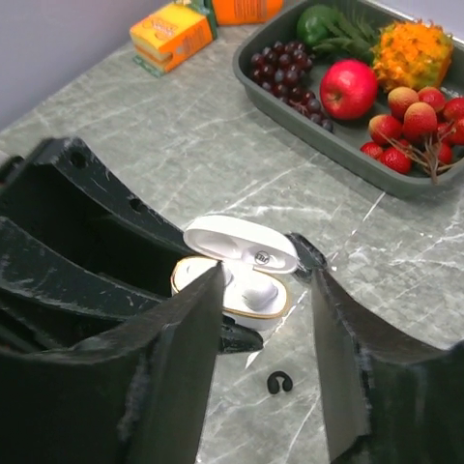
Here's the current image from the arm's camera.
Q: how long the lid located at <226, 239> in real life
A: 5 centimeters.
